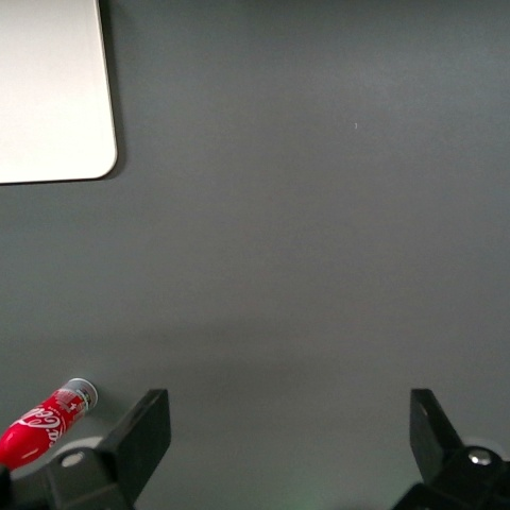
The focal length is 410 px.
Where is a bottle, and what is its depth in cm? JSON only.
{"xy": [40, 427], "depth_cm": 48.8}
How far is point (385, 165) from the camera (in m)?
0.528
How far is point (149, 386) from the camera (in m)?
0.582
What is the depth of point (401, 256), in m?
0.545
